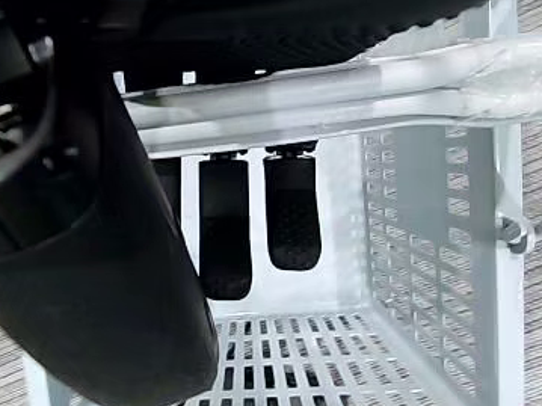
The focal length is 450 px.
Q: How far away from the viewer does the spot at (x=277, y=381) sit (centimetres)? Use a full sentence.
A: Relative to the camera, the spot at (x=277, y=381) sits at a depth of 34.5 centimeters.
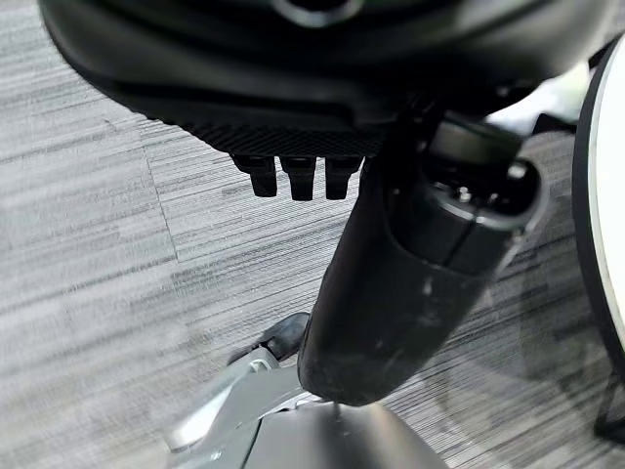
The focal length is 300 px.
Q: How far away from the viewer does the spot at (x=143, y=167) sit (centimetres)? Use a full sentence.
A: Relative to the camera, the spot at (x=143, y=167) sits at a depth of 61.2 centimeters.
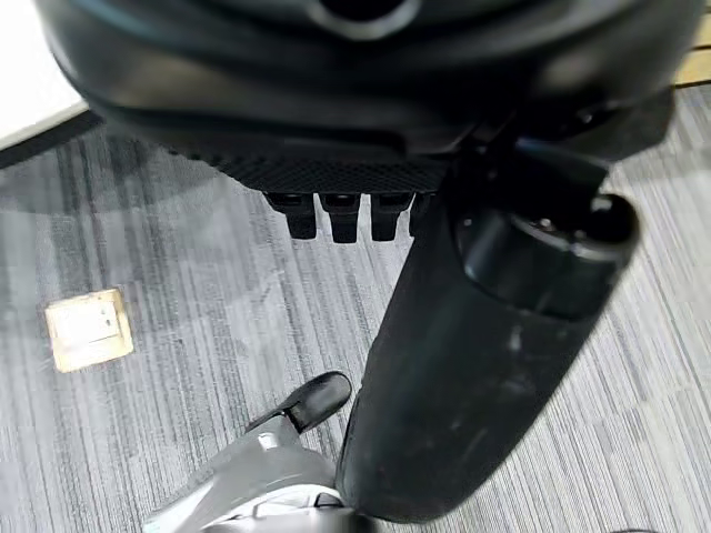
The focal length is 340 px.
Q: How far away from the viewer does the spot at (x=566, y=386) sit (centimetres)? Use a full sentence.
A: Relative to the camera, the spot at (x=566, y=386) sits at a depth of 67.1 centimeters.
